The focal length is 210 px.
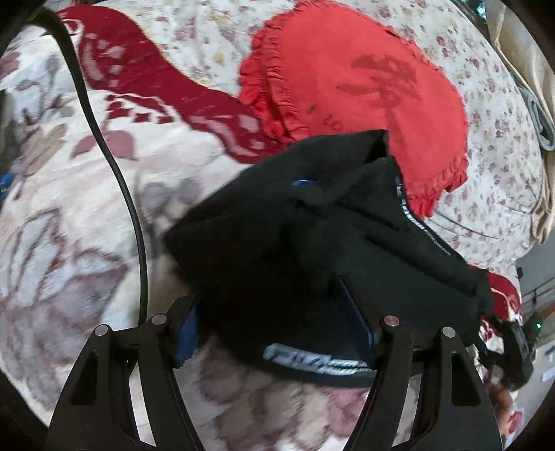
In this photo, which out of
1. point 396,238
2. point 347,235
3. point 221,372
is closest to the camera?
point 221,372

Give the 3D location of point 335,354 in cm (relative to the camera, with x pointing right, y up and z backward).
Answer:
(3.9, -8.3, -11.8)

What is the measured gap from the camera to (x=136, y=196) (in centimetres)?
11.5

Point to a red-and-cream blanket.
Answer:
(69,208)

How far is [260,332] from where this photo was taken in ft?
0.344

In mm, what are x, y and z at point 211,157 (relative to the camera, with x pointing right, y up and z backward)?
(-53, 58, -166)

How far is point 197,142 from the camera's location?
0.163m

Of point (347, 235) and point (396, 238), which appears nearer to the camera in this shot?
point (347, 235)

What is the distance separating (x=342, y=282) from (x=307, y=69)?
0.774 feet

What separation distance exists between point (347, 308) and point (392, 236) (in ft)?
0.437

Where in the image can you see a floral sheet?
[486, 104]

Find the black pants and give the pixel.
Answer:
(295, 236)

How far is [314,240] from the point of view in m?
0.140

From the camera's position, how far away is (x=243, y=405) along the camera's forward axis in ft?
0.306

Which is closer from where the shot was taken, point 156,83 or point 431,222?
point 156,83

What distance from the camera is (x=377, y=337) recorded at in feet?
0.216

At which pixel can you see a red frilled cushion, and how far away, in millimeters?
(347, 87), 201 millimeters

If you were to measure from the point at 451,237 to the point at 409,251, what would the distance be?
362 millimetres

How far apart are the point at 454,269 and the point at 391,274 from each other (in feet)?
0.441

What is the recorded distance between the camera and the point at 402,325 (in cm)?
6.8

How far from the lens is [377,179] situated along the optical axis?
0.193m
